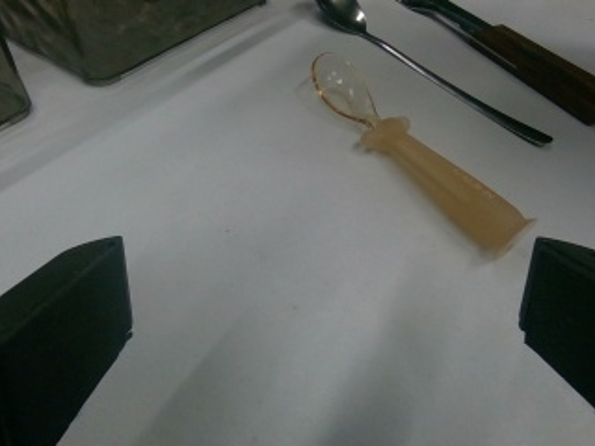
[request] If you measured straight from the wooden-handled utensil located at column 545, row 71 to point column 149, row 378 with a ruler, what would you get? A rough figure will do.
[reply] Roughly 27 cm.
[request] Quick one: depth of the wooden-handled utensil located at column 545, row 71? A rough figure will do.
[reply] Roughly 24 cm.
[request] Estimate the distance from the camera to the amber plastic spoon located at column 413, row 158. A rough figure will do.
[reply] Roughly 18 cm.
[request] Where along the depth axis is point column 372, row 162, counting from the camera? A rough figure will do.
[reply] Roughly 19 cm.
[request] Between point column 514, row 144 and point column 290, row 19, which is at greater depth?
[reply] Point column 290, row 19.
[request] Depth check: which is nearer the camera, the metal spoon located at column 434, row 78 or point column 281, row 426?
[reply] Point column 281, row 426.
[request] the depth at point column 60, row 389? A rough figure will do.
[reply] Roughly 6 cm.
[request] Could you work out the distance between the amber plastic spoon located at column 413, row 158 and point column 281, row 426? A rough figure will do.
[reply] Roughly 12 cm.
